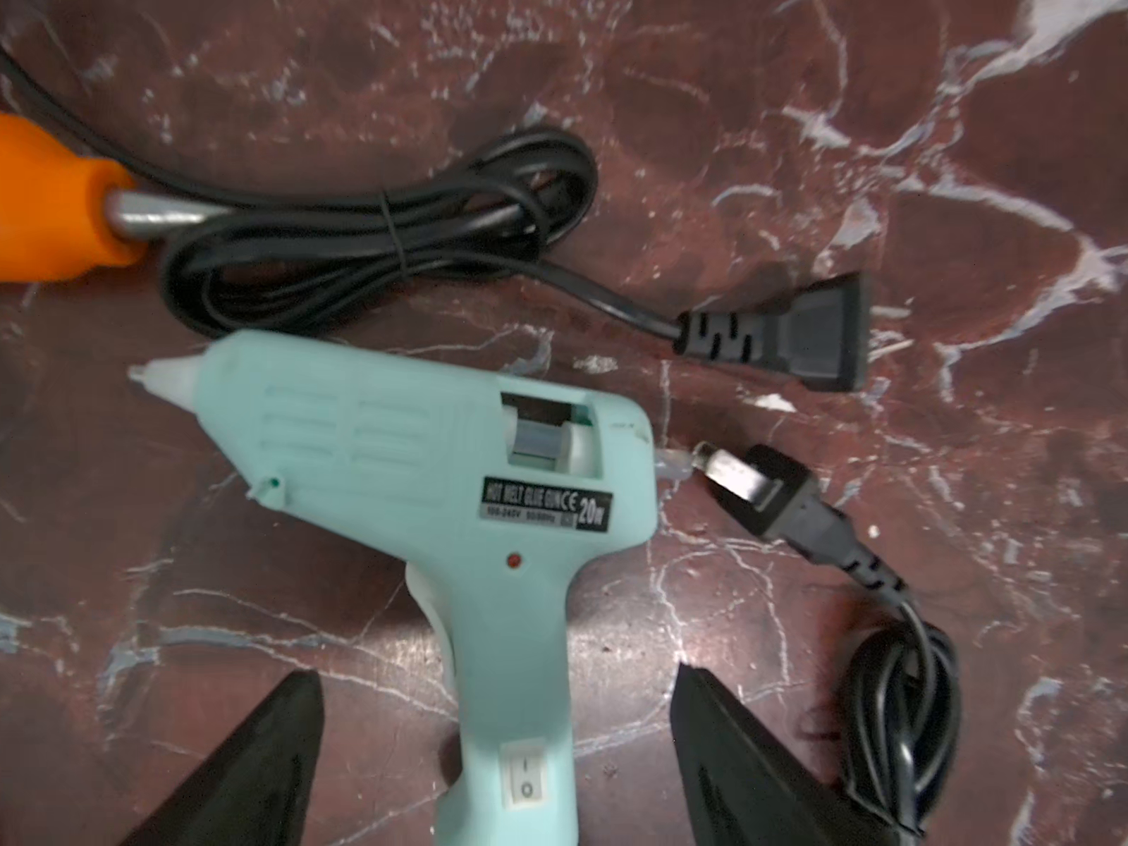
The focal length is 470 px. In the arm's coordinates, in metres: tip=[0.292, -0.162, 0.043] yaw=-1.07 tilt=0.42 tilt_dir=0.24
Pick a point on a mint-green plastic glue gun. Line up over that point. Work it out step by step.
Mint-green plastic glue gun: pixel (407, 469)
Where the gripper would land: (492, 663)
Error right in the picture ≈ -0.017 m
Error up in the picture ≈ 0.040 m
Picture right, in the arm's axes = (cos(yaw), sin(yaw)) = (cos(-1.07), sin(-1.07)) = (0.480, -0.877)
Picture up, in the arm's axes = (-sin(yaw), cos(yaw)) = (0.877, 0.480)
Move = error right × picture right + error up × picture up = -0.017 × (0.480, -0.877) + 0.040 × (0.877, 0.480) = (0.027, 0.034) m
New position = tip + move = (0.292, -0.162) + (0.027, 0.034) = (0.319, -0.128) m
Length of the move = √(0.027² + 0.034²) = 0.043 m
Lined up before the move (within 0.02 m)? 0.043 ≥ 0.02, so no
